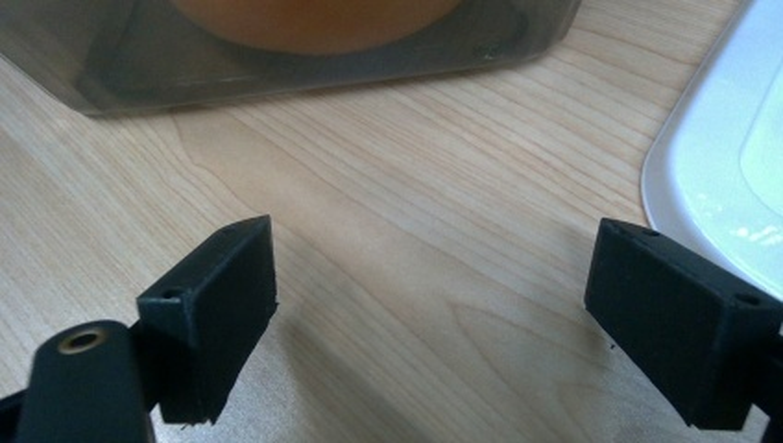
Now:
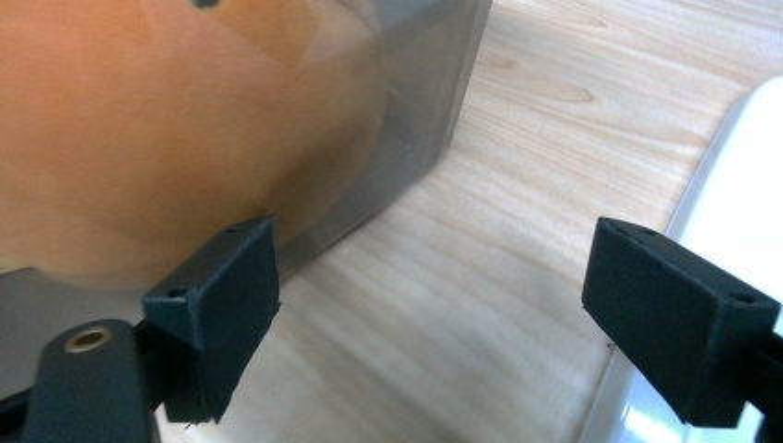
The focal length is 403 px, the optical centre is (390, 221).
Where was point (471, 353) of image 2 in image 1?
[557, 93]
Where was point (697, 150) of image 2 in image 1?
out of view
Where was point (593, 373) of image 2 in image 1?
[667, 105]
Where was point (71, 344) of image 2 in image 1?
on the gripper
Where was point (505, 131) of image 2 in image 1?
out of view
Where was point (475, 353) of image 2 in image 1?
[560, 93]
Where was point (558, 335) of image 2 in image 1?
[634, 82]
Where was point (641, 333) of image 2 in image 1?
on the gripper
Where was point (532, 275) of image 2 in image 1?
[609, 45]
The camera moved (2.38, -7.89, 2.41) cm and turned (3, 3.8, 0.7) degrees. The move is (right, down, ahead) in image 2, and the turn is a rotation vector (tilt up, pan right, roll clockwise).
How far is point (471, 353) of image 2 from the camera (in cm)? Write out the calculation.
Match in image 1: (557, 93)
Lens distortion: small
Corrected for the turn = (557, 93) rotated by (-3, -3.8, -0.7) degrees = (523, 117)
Disparity in y = 117 - 353 = -236 px
Pixels from centre = 117 - 221 = -104 px
Depth = (focal length * move down - pixels from centre * move ahead) / disparity = (403 * (-7.89) - (-104) * 2.41) / (-236) = (-3179.67 - (-250.64)) / (-236) = -2929.03 / (-236) = 12.4 cm
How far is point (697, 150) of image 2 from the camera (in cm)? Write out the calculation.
Match in image 1: out of view, so can't triangulate
Depth ~ 16.8 cm
